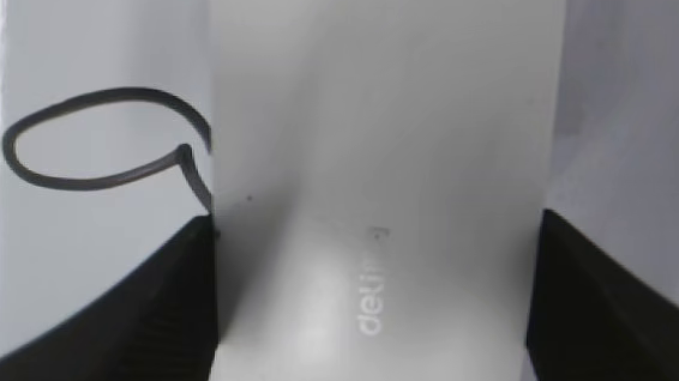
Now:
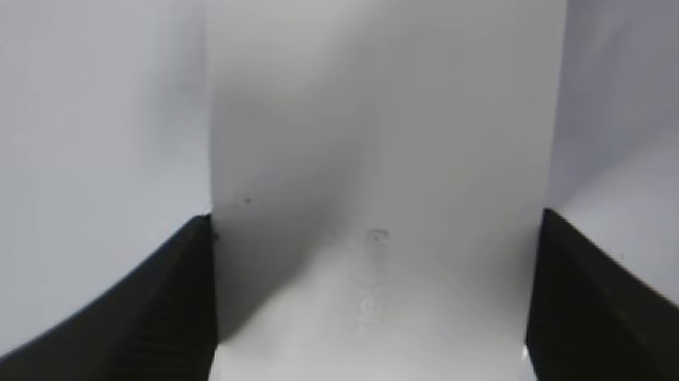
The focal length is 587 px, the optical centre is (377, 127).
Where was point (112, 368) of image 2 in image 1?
on the gripper
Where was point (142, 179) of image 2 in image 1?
out of view
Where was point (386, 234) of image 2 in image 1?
moved
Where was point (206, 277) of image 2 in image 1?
on the gripper
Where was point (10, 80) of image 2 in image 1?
out of view
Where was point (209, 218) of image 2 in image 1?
on the gripper
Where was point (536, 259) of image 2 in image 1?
on the gripper
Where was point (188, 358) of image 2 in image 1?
on the gripper
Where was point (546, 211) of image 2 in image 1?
on the gripper
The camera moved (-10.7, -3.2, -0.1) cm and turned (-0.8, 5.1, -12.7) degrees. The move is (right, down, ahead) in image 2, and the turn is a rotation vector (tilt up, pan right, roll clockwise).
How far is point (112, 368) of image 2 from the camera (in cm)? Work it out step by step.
In image 1: it moves with the camera, so can't triangulate
Estimated depth ≈ 6.9 cm
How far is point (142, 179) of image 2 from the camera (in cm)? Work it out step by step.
In image 1: out of view, so can't triangulate
Estimated depth ≈ 15.5 cm
